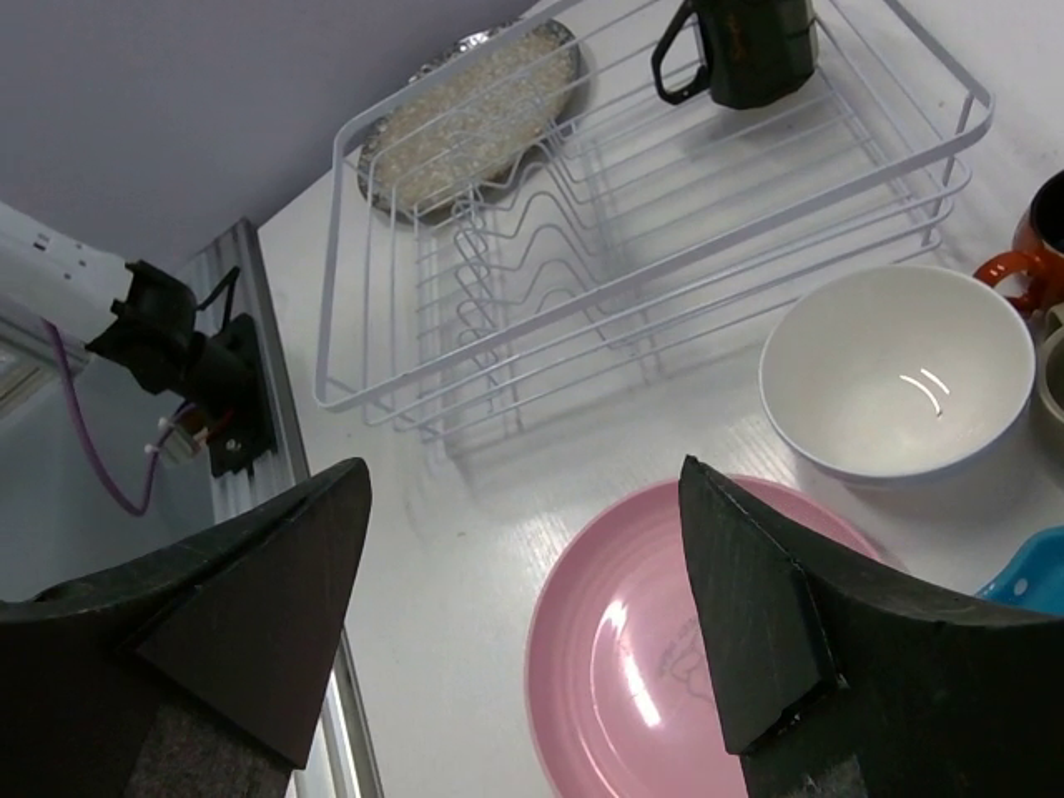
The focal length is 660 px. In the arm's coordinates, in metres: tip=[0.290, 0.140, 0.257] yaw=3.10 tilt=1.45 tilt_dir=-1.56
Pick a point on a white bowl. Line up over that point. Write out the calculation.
White bowl: at (900, 369)
Where the gripper would land: (747, 664)
Gap right in the picture ≈ 0.108 m
Gap up in the picture ≈ 0.139 m
Picture right, in the arm's axes = (cos(yaw), sin(yaw)) = (cos(3.10), sin(3.10)) = (-0.999, 0.042)
Picture up, in the arm's axes = (-sin(yaw), cos(yaw)) = (-0.042, -0.999)
Move = gap right * picture right + gap up * picture up = 0.108 * (-0.999, 0.042) + 0.139 * (-0.042, -0.999) = (-0.114, -0.134) m
Goal = tip + move = (0.290, 0.140) + (-0.114, -0.134) = (0.176, 0.006) m
Length of the move = sqrt((-0.114)^2 + (-0.134)^2) = 0.176 m
Lined up to begin with (within 0.02 m)? 0.176 >= 0.02, so no
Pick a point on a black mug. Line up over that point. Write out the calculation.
Black mug: at (755, 42)
Where the gripper would land: (747, 664)
Gap right in the picture ≈ 0.084 m
Gap up in the picture ≈ 0.373 m
Picture right, in the arm's axes = (cos(yaw), sin(yaw)) = (cos(3.10), sin(3.10)) = (-0.999, 0.042)
Picture up, in the arm's axes = (-sin(yaw), cos(yaw)) = (-0.042, -0.999)
Move = gap right * picture right + gap up * picture up = 0.084 * (-0.999, 0.042) + 0.373 * (-0.042, -0.999) = (-0.100, -0.369) m
Goal = tip + move = (0.290, 0.140) + (-0.100, -0.369) = (0.190, -0.229) m
Length of the move = sqrt((-0.100)^2 + (-0.369)^2) = 0.382 m
Lined up to begin with (within 0.02 m)? 0.382 >= 0.02, so no
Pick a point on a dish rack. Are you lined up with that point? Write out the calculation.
Dish rack: at (652, 225)
Where the gripper would land: (747, 664)
Gap right in the picture ≈ -0.022 m
Gap up in the picture ≈ 0.325 m
Picture right, in the arm's axes = (cos(yaw), sin(yaw)) = (cos(3.10), sin(3.10)) = (-0.999, 0.042)
Picture up, in the arm's axes = (-sin(yaw), cos(yaw)) = (-0.042, -0.999)
Move = gap right * picture right + gap up * picture up = -0.022 * (-0.999, 0.042) + 0.325 * (-0.042, -0.999) = (0.008, -0.326) m
Goal = tip + move = (0.290, 0.140) + (0.008, -0.326) = (0.298, -0.186) m
Length of the move = sqrt(0.008^2 + (-0.326)^2) = 0.326 m
Lined up (within 0.02 m)? 0.326 >= 0.02, so no
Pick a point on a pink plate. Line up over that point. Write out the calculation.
Pink plate: at (619, 690)
Where the gripper would land: (747, 664)
Gap right in the picture ≈ -0.070 m
Gap up in the picture ≈ -0.009 m
Picture right, in the arm's axes = (cos(yaw), sin(yaw)) = (cos(3.10), sin(3.10)) = (-0.999, 0.042)
Picture up, in the arm's axes = (-sin(yaw), cos(yaw)) = (-0.042, -0.999)
Move = gap right * picture right + gap up * picture up = -0.070 * (-0.999, 0.042) + (-0.009) * (-0.042, -0.999) = (0.070, 0.006) m
Goal = tip + move = (0.290, 0.140) + (0.070, 0.006) = (0.360, 0.146) m
Length of the move = sqrt(0.070^2 + 0.006^2) = 0.070 m
Lined up to begin with (within 0.02 m)? 0.070 >= 0.02, so no
